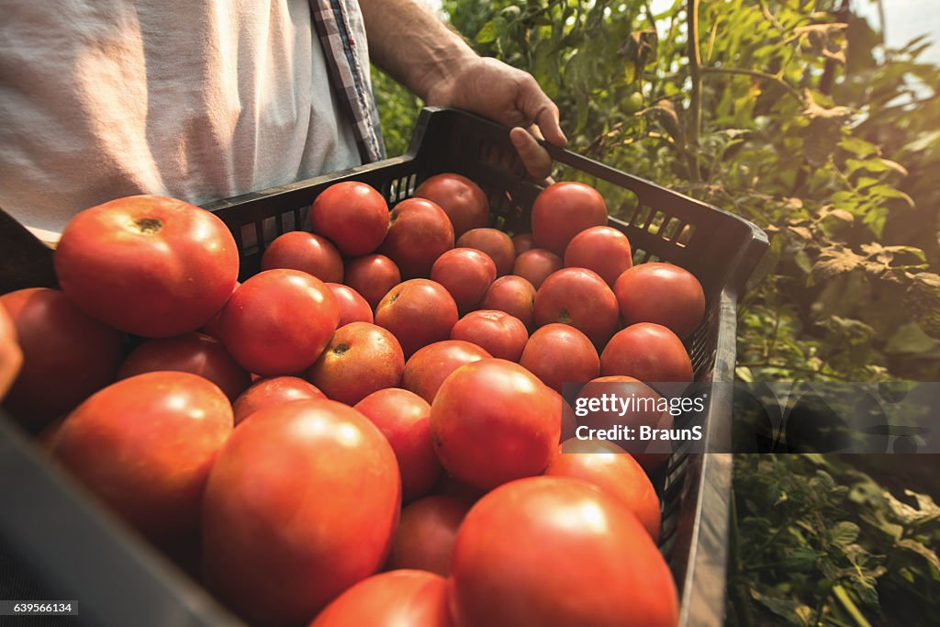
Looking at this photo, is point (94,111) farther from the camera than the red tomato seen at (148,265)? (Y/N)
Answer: Y
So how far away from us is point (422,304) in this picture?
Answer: approximately 0.386 meters
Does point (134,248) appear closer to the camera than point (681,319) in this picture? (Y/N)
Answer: Y
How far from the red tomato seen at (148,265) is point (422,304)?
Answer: approximately 0.158 meters
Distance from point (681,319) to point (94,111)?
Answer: approximately 0.359 meters
